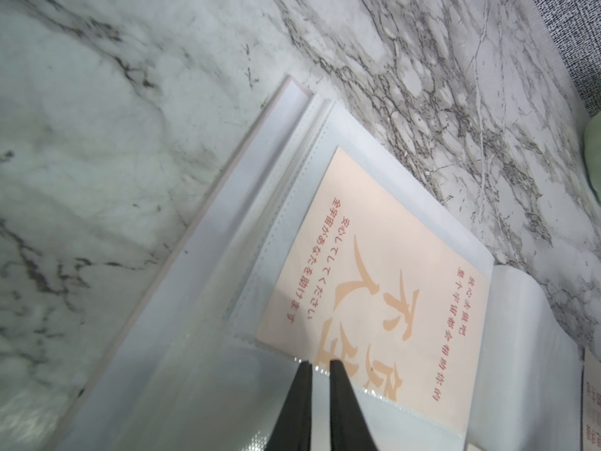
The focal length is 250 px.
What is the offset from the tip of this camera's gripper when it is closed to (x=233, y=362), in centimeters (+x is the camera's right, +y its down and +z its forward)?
(-3.1, -0.4, 0.0)

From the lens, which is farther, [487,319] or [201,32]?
[487,319]

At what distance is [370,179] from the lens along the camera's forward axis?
0.14 m

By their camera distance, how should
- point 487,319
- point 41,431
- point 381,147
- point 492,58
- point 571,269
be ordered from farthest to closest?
point 571,269, point 492,58, point 487,319, point 381,147, point 41,431

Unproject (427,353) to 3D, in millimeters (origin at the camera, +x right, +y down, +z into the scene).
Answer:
(71, 67, 135)

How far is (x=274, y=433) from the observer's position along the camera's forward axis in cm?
6.2

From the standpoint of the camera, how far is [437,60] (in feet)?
0.68

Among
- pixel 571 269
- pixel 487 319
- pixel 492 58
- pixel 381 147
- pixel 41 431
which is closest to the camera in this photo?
pixel 41 431

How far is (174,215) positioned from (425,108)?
0.19 m

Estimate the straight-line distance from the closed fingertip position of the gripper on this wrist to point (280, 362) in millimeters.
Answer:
16

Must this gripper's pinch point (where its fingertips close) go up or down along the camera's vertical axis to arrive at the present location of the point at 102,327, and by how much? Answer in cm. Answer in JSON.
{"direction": "up", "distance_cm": 2.0}

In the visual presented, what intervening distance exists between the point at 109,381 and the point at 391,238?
0.427 feet

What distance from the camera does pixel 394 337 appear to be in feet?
0.41

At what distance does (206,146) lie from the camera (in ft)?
0.37

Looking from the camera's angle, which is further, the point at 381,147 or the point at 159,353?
the point at 381,147

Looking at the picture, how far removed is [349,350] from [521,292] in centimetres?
15.4

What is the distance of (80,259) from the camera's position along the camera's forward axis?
0.09 metres

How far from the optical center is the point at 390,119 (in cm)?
17.0

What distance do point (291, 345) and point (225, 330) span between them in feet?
0.09

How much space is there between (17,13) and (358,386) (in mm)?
180

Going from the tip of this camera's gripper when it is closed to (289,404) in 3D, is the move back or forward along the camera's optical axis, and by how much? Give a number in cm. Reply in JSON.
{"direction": "back", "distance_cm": 2.3}

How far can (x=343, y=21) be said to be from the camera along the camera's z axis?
16.1cm

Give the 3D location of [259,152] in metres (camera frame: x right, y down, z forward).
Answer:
(-0.018, -0.032, 0.120)

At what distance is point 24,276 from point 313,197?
10.0cm

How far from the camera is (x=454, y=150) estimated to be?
0.656 feet

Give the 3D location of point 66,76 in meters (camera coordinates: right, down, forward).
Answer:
(-0.080, -0.048, 0.093)

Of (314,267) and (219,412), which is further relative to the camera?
(314,267)
